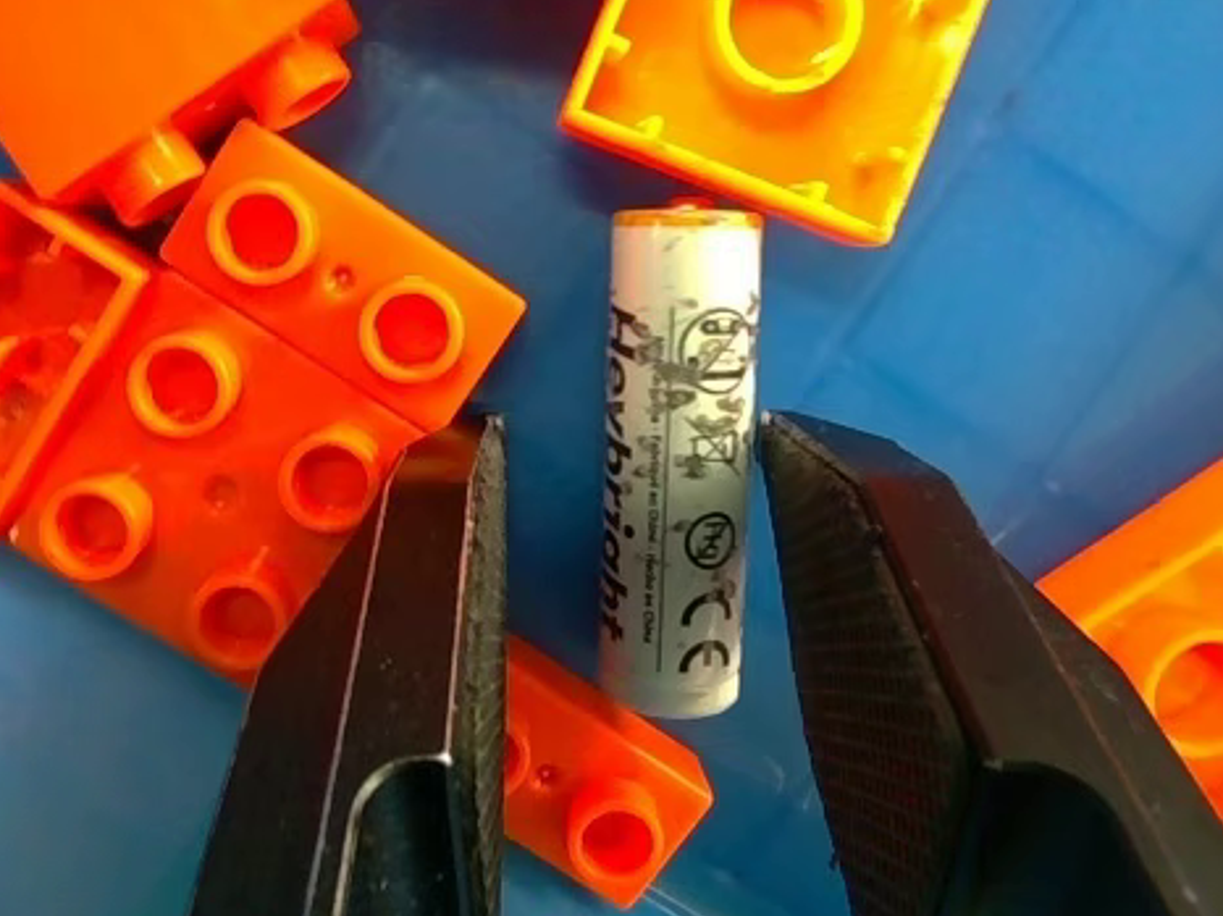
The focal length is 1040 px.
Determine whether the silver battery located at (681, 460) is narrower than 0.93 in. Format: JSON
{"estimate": true}
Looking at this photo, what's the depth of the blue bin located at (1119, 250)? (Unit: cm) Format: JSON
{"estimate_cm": 10.8}
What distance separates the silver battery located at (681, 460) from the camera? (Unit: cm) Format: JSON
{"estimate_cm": 9.8}
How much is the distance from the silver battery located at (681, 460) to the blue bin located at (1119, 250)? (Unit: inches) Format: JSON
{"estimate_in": 2.1}
